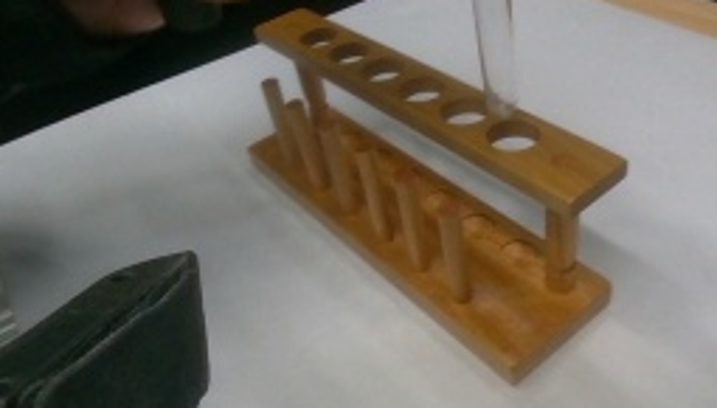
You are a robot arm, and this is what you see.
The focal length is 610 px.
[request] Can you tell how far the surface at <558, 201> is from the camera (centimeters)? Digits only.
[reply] 22.2
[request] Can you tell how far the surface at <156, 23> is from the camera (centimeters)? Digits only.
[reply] 27.3
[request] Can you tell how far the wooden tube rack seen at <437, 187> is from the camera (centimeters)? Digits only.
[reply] 34.7
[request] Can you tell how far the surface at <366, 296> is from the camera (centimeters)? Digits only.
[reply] 31.6
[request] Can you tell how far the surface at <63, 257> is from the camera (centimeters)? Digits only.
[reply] 38.7
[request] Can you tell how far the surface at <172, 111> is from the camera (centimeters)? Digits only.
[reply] 50.2
